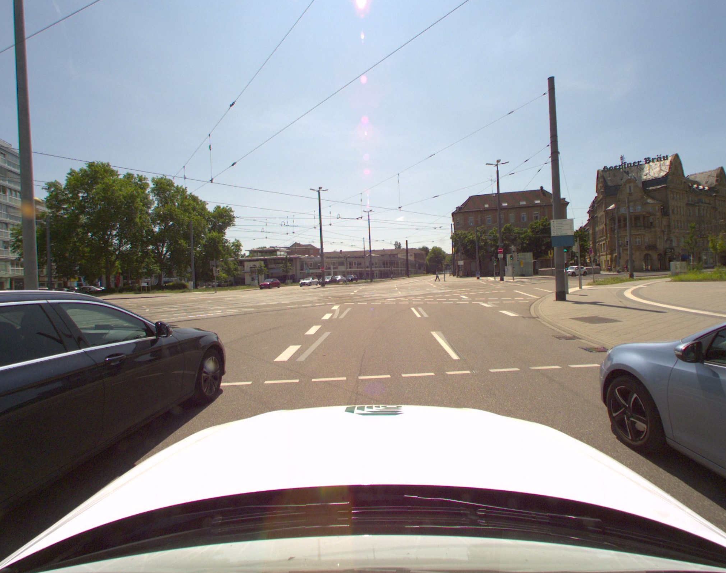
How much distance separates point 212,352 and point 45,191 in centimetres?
6697

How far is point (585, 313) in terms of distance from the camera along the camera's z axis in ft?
37.2

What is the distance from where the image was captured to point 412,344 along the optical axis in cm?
766

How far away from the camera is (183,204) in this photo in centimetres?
6378

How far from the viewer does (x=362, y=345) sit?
25.5 feet

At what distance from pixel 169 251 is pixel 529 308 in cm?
6026

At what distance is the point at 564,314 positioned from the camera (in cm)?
1156

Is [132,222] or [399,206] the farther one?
[132,222]

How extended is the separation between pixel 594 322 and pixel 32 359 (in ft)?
37.1

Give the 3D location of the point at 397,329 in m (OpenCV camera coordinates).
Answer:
(0.97, 1.17, 9.68)

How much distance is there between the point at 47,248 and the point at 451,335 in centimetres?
5747

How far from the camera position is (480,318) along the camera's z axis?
11665 millimetres

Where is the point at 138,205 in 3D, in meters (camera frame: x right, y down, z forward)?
(-32.42, -11.66, 50.65)

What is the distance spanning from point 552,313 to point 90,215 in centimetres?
6133

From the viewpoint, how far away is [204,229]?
205 feet

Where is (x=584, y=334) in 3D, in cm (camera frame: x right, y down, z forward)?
(533, 113, 833)

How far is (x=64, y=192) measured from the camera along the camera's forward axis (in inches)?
2130

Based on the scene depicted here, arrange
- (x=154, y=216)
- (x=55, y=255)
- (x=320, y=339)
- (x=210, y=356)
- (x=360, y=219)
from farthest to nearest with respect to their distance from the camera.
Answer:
(x=154, y=216), (x=55, y=255), (x=360, y=219), (x=320, y=339), (x=210, y=356)

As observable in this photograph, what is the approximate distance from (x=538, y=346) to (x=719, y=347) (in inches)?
202

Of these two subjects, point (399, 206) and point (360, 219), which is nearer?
point (399, 206)

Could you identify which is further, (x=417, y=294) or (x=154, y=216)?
(x=154, y=216)

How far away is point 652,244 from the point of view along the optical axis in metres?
71.8

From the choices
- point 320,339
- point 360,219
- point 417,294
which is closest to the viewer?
point 320,339
